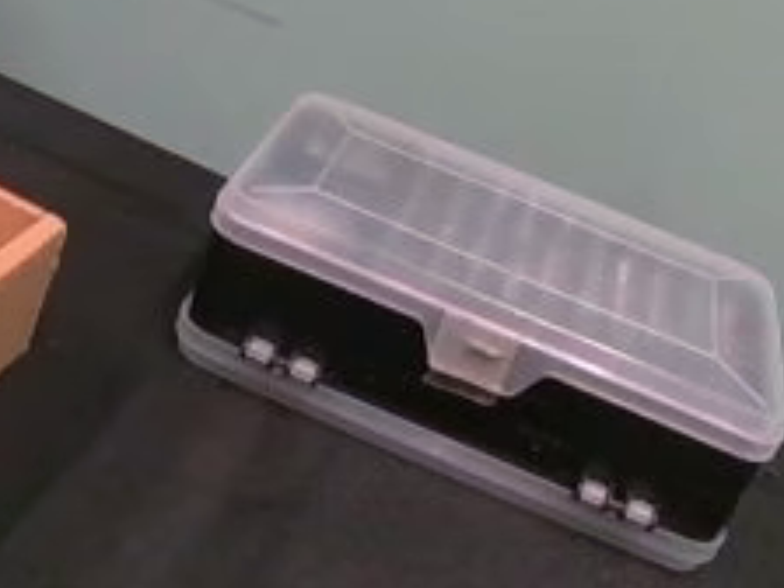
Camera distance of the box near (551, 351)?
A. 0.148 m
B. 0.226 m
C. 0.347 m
C.
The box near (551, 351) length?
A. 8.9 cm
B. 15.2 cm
B.
